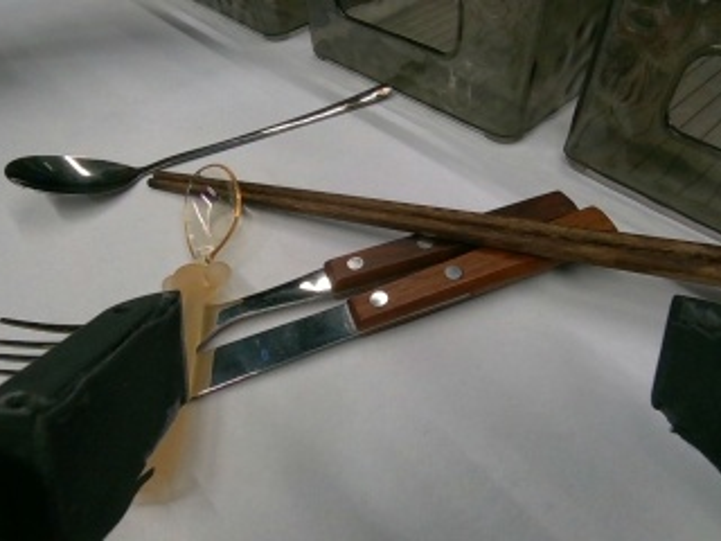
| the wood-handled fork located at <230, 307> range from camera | 17.4 centimeters. |
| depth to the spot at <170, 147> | 24.6 centimeters. |
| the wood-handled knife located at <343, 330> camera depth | 16.0 centimeters. |
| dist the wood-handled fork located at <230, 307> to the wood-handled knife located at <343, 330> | 4.3 centimeters. |
